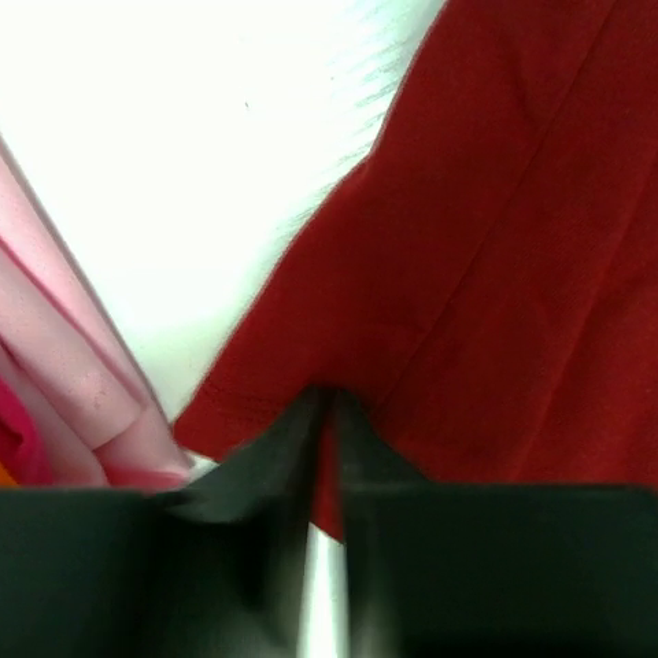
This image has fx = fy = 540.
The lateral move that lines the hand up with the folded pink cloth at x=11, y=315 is 3 in to the left.
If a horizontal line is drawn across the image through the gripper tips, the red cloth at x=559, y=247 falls above it.
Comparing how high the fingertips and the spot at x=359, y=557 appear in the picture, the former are higher.
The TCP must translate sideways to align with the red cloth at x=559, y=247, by 2 in to the right.
